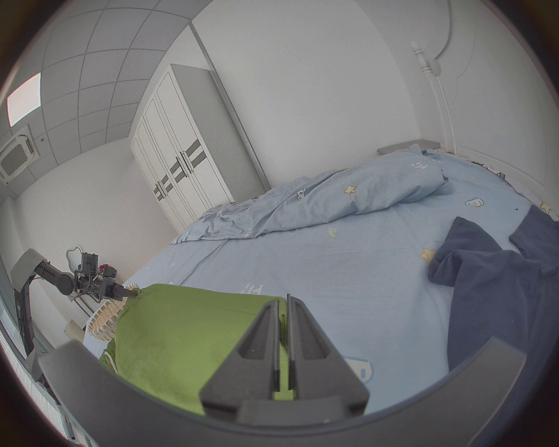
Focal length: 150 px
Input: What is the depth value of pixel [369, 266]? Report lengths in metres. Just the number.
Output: 0.23
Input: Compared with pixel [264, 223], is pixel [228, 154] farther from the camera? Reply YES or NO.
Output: YES
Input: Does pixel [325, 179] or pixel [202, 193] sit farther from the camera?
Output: pixel [202, 193]
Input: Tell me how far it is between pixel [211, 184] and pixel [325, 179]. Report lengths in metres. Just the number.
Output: 1.12
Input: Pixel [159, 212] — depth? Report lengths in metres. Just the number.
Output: 2.08
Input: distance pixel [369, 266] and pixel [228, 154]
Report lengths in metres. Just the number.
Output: 1.44
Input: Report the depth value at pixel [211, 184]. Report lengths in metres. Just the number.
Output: 1.31
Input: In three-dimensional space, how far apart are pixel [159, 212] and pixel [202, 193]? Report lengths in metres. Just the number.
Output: 1.36
